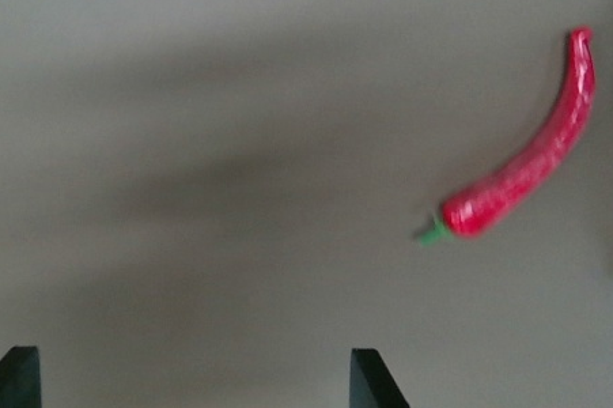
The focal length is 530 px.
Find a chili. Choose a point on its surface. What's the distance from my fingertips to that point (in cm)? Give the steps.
Where the fingertips would meet: at (196, 360), depth ≈ 16.4 cm
Chili: at (525, 162), depth ≈ 36.2 cm
Ahead = object depth - fingertip depth = 36.2 - 16.4 = 19.8 cm
Right of the fingertips ≈ 21.5 cm
Down from the fingertips ≈ -6.1 cm
Straight-line distance = sqrt(ahead^2 + right^2 + down^2) = sqrt(19.8^2 + 21.5^2 + (-6.1)^2) = 29.9 cm
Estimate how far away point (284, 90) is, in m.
0.35
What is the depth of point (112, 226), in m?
0.38
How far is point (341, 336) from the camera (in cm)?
42.3
